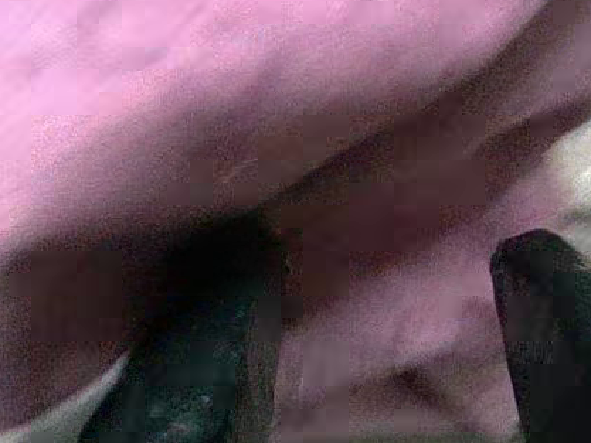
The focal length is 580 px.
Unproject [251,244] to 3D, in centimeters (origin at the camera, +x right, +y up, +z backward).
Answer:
(-0.6, -0.3, -8.6)

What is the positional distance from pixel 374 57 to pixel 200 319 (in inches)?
1.44

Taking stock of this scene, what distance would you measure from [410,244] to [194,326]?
51mm

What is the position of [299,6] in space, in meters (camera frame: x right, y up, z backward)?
(0.001, 0.022, -0.059)

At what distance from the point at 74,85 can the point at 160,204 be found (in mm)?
14

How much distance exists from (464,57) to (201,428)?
1.85 inches

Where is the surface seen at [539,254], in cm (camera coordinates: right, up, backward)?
(3.6, -0.5, -8.3)

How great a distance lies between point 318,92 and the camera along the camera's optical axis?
0.060 m

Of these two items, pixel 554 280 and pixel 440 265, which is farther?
pixel 440 265

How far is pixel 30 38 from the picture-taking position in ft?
0.201

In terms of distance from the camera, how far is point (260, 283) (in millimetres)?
77

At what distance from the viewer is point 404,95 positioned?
2.46 inches

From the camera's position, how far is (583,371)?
0.062m

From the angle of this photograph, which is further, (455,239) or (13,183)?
(455,239)

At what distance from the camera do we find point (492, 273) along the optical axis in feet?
0.309

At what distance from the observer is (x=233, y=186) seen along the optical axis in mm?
66

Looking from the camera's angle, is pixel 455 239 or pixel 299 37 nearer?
pixel 299 37

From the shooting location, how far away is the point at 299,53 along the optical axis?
2.31 inches

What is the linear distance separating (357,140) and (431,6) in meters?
0.019

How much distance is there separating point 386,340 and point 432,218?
27 millimetres

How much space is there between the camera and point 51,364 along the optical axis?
0.065 meters
